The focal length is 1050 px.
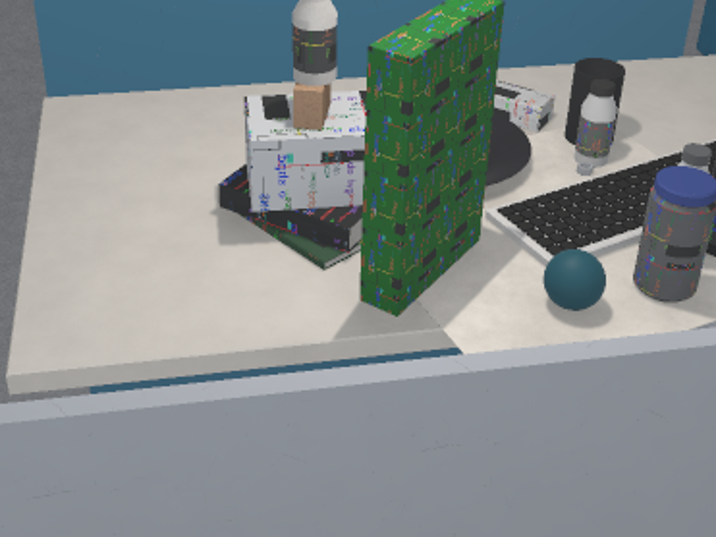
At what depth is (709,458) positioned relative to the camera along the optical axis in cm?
89.1

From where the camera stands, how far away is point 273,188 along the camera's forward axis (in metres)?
1.20

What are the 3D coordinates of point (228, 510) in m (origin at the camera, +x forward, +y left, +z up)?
(0.817, 0.099, -0.185)

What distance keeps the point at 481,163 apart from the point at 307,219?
21.1 centimetres

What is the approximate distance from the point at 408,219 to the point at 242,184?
27.8 cm

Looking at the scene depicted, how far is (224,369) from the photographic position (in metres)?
1.10

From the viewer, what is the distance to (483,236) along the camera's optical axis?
1.27 metres

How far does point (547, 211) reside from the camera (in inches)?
50.66

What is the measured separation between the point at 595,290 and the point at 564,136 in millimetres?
421

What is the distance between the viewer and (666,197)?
1103 mm

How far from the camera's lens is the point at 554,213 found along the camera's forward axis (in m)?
1.28

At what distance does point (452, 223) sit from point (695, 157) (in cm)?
27.7

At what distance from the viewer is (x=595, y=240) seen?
1.24 metres

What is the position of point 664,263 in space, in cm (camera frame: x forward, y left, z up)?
(113.9, -33.1, 0.6)

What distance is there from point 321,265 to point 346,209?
0.08 m

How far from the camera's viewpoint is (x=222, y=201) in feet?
4.20

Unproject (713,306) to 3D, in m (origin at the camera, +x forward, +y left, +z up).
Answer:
(1.170, -0.392, -0.041)
